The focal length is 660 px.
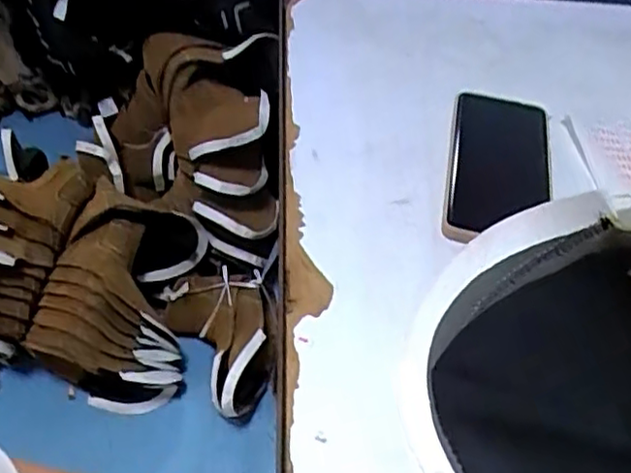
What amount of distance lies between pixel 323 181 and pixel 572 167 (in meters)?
0.203

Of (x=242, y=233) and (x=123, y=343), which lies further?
(x=242, y=233)

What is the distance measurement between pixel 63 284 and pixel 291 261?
30.70 inches

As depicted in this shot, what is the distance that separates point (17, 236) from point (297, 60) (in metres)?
0.730

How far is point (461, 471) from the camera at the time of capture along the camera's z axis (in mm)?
338

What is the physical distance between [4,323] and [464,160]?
0.835 metres

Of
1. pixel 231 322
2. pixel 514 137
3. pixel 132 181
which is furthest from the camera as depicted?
pixel 132 181

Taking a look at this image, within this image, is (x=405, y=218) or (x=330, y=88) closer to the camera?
(x=405, y=218)

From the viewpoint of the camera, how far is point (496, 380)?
13.51 inches

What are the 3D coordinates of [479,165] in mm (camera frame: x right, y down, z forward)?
(127, -55, 510)

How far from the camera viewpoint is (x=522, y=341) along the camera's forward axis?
343mm

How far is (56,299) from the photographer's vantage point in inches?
43.03

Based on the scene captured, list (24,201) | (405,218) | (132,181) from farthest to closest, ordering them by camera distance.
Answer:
1. (132,181)
2. (24,201)
3. (405,218)

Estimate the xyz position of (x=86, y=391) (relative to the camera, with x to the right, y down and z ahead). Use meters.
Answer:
(-0.419, 0.283, 1.204)

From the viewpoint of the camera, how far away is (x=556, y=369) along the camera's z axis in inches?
13.04

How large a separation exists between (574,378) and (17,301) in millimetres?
959

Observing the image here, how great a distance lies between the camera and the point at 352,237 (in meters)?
0.445

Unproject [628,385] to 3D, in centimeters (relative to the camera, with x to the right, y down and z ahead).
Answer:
(14.9, 7.1, 31.3)

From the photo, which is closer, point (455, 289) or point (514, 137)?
point (455, 289)

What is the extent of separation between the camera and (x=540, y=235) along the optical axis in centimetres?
35.6

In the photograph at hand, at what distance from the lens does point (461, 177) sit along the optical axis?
1.642 feet

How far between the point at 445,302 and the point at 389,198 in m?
0.111

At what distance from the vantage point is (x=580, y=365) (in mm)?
326
